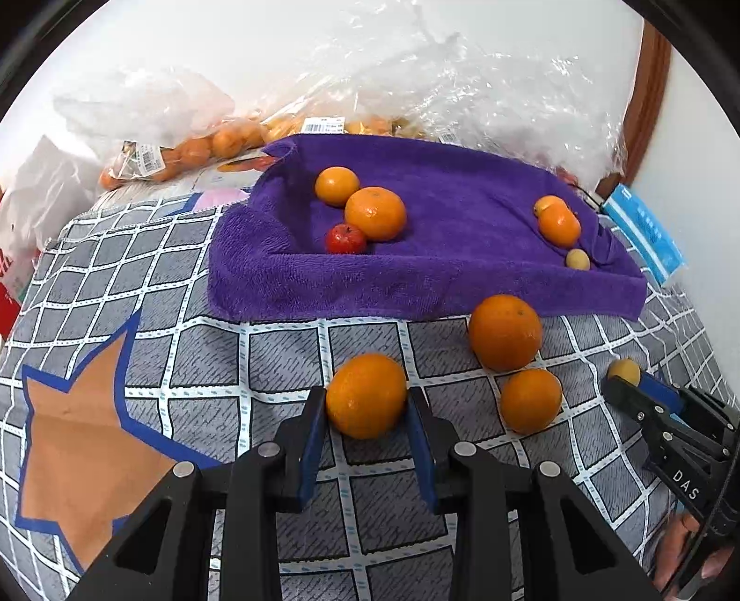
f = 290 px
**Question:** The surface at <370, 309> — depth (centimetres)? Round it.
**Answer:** Depth: 15 cm.

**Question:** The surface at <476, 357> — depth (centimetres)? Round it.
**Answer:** Depth: 15 cm.

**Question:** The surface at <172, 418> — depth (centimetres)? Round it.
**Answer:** Depth: 10 cm.

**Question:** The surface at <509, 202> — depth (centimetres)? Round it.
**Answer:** Depth: 27 cm.

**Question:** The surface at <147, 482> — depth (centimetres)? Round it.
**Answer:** Depth: 8 cm.

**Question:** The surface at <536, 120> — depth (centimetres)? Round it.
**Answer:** Depth: 27 cm.

